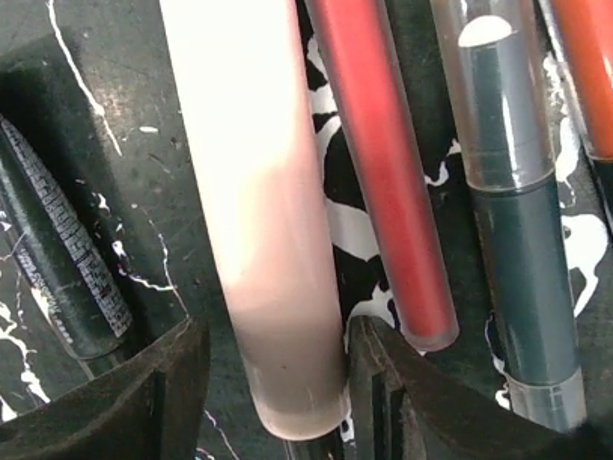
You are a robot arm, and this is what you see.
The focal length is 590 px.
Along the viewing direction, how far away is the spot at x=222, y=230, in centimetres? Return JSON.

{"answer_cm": 12.1}

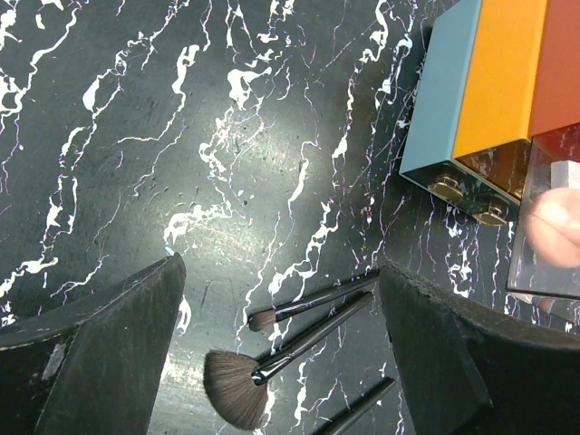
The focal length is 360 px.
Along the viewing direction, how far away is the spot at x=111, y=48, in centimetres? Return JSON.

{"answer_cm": 29.4}

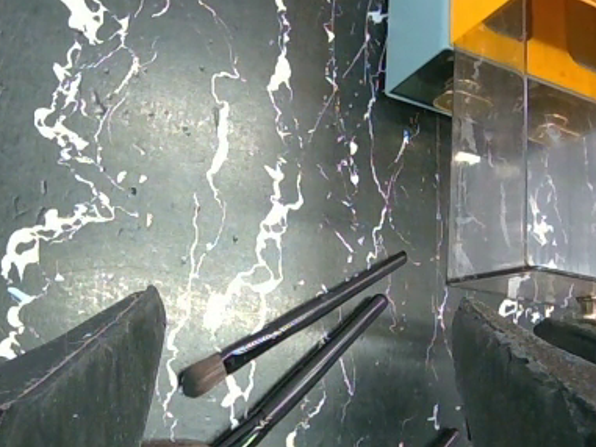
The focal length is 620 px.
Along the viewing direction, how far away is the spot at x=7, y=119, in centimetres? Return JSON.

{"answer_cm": 32.5}

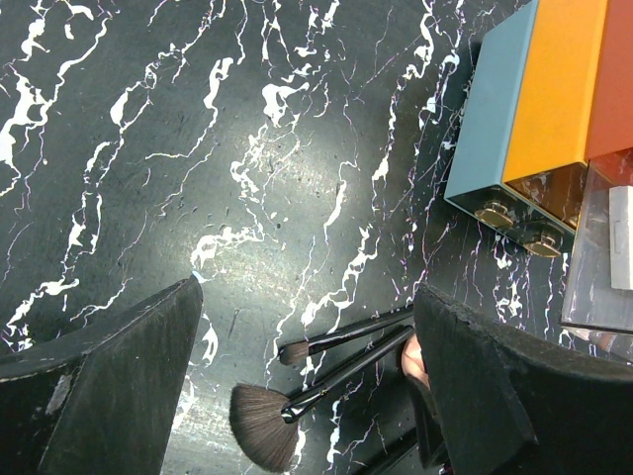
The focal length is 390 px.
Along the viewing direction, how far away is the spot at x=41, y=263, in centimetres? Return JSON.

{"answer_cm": 26.2}

